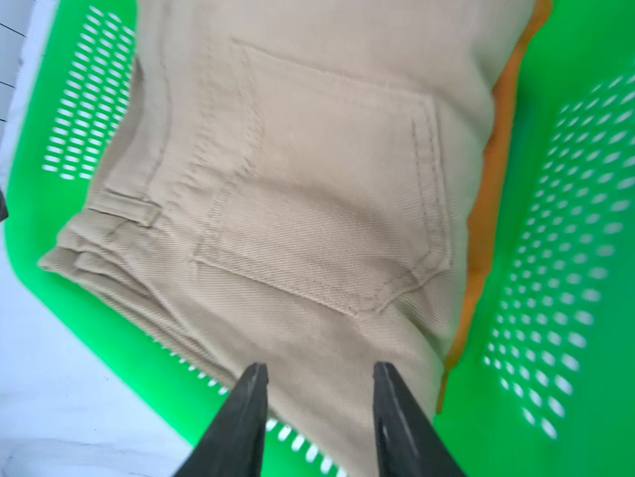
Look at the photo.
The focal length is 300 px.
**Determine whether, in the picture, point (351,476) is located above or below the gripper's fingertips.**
Below

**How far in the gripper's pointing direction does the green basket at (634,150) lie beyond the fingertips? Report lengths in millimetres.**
46 mm

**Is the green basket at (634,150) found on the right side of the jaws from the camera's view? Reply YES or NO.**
YES

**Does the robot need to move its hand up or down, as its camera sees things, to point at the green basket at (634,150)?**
Up

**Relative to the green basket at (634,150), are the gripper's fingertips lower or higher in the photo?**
Lower

